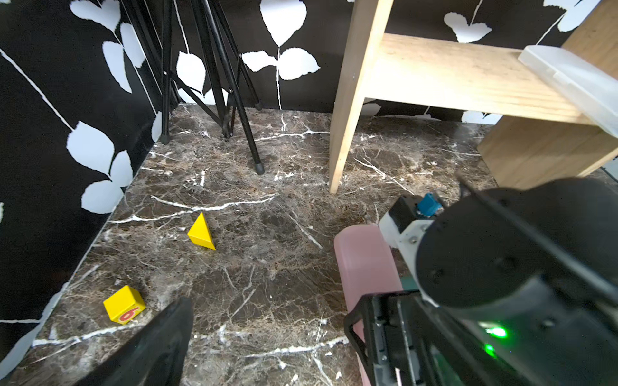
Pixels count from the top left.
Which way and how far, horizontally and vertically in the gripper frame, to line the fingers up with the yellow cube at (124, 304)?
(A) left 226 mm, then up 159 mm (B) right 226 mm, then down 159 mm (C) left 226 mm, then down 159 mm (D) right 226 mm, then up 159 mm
C
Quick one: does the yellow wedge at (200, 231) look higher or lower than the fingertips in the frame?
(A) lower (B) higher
B
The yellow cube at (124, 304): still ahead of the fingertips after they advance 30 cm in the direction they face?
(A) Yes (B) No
B
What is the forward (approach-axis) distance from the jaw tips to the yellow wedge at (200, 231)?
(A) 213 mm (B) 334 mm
A
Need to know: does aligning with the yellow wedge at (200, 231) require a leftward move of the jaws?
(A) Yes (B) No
A
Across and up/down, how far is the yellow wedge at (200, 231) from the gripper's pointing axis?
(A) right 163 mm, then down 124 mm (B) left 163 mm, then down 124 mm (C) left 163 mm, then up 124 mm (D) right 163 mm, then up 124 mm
B
